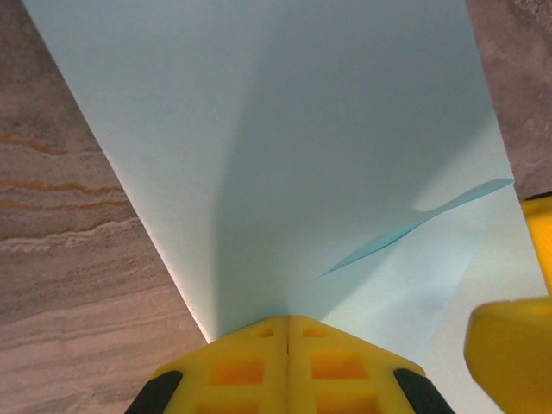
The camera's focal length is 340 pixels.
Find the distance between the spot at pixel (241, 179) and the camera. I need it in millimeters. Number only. 78
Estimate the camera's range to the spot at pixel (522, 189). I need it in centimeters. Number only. 12.9
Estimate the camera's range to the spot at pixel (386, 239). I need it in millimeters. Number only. 101
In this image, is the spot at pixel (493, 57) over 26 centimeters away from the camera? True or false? false
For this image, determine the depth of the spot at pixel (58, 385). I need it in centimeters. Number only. 7.1
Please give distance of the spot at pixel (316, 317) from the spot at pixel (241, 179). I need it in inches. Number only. 1.8
